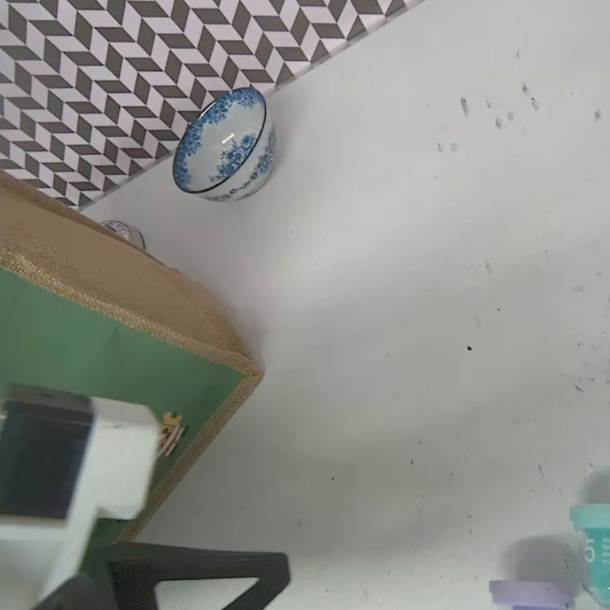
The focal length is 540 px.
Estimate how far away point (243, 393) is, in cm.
45.3
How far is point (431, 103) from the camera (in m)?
0.495
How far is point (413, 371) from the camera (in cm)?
38.8
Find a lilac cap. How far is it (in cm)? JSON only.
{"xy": [510, 590], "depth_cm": 29.0}
